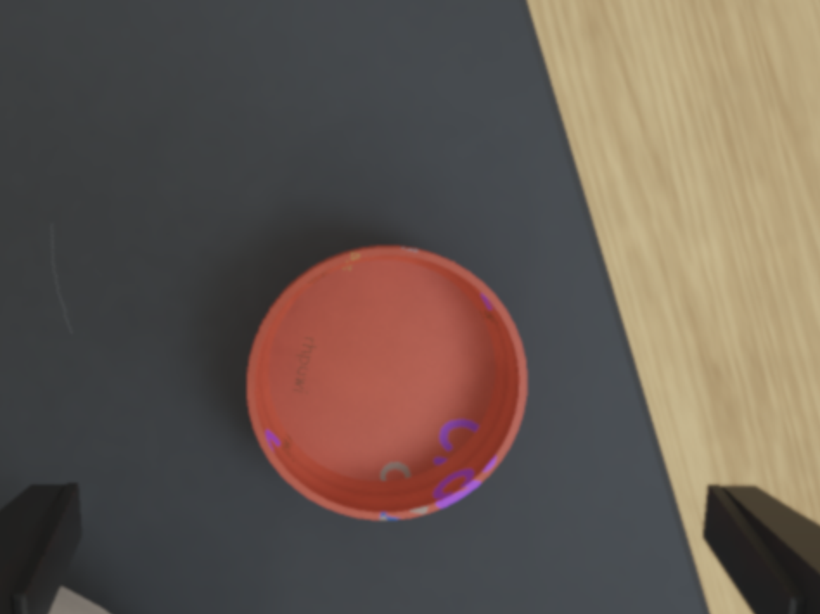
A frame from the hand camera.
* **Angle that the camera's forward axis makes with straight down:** 14 deg
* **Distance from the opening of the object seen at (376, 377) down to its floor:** 1.0 cm
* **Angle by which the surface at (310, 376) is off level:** 0 deg
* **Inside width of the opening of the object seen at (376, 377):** 4.8 cm
